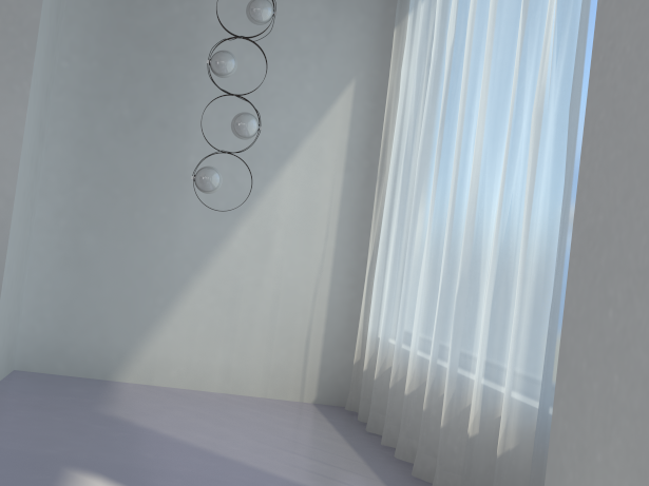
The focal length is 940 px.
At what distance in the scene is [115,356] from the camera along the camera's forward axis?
233 inches

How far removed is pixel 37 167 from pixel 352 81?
2103 millimetres

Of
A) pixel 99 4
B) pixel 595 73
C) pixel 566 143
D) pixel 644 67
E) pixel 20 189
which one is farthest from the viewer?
pixel 99 4

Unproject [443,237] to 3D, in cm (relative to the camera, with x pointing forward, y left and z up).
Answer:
(451, -57, 3)

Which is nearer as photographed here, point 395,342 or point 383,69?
point 395,342

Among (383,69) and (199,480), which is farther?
(383,69)

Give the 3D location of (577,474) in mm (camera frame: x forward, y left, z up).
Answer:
(2633, -691, -634)

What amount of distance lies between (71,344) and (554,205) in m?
3.62

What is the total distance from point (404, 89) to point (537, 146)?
229 cm

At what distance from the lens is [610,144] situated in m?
2.67

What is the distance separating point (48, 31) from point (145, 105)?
2.78 feet

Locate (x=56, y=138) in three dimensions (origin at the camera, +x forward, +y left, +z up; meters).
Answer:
(5.85, 1.70, 0.66)

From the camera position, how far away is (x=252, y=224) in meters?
6.05

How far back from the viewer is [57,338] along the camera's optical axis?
585cm

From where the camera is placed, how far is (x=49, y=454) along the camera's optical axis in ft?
12.3

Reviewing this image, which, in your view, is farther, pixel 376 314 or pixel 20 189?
pixel 376 314

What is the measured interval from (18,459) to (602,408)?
7.37 ft

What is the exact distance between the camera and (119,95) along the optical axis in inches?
233

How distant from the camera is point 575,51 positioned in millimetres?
3243

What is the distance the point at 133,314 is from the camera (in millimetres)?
5925

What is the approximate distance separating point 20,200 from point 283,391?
208cm

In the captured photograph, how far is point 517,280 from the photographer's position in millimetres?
3370

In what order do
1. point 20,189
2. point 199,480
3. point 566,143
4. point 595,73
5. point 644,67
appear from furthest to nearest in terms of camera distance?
point 20,189 → point 199,480 → point 566,143 → point 595,73 → point 644,67
